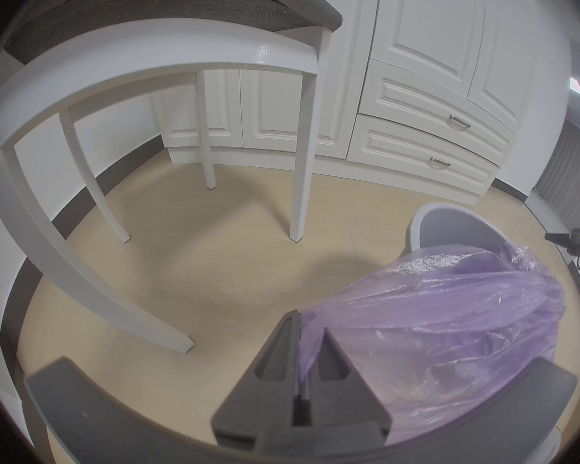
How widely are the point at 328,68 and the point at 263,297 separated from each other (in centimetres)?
65.0

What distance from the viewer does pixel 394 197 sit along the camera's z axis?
609 millimetres

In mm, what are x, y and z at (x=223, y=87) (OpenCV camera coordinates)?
(-233, -489, 458)

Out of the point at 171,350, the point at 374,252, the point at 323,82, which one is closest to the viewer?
the point at 323,82

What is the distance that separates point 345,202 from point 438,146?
45.4cm

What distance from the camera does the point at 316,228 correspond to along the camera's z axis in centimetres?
46.7

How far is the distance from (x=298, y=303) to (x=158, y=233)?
0.418m

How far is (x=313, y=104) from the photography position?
8.32 inches

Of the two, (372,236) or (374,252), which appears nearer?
(374,252)

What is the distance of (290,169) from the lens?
0.683m

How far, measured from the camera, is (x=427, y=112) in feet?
1.345

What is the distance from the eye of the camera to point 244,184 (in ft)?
1.971

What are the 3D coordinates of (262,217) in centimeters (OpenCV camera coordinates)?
(-7.7, -3.9, 48.4)

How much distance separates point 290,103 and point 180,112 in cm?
43.7

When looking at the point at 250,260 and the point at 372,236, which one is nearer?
the point at 250,260

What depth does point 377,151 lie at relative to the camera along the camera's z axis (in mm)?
562

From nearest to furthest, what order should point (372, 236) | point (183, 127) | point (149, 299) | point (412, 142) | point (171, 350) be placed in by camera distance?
point (171, 350)
point (149, 299)
point (372, 236)
point (412, 142)
point (183, 127)

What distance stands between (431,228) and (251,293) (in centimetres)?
32.3

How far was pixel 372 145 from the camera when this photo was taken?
55.0cm

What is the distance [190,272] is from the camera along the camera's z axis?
35.2 centimetres

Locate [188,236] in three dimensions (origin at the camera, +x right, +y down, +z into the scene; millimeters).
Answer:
(-267, 13, 422)
